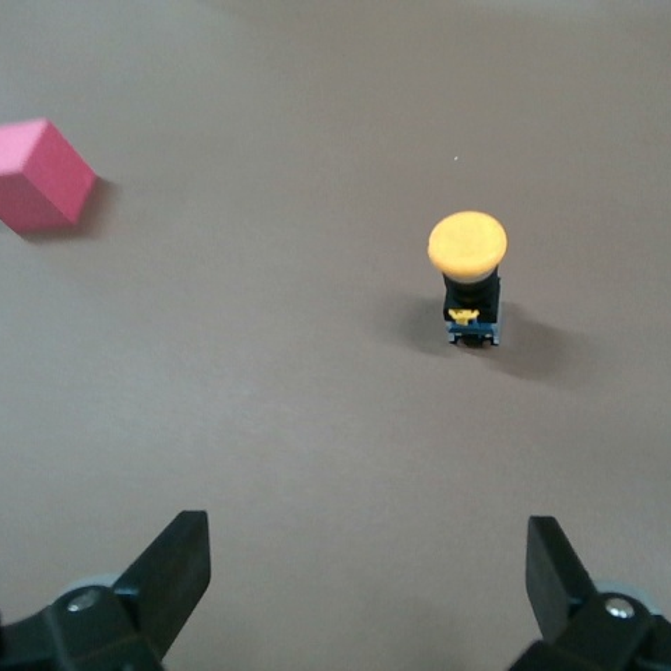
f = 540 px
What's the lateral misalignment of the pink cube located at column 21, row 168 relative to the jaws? Left by 27.3 cm.
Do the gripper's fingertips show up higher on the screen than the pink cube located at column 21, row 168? No.
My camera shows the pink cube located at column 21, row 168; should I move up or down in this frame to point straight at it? Up.
